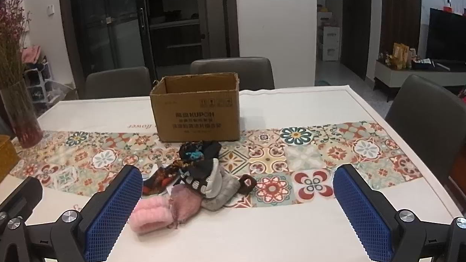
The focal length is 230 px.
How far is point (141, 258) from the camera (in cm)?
31.1
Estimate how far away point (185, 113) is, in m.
0.597
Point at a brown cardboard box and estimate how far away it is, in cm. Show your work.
Position in the image: (193, 108)
Edges: (152, 108), (239, 106)
Span in pixels = sqrt((239 - 152)^2 + (108 - 106)^2) = 87 px
Actual span: about 23.0 cm
Distance from the camera = focal length * actual span / span in pixels = 230 * 23.0 / 87 = 60.8 cm
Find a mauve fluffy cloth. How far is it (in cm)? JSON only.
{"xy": [151, 214], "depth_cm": 35.8}
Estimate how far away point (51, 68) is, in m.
1.739
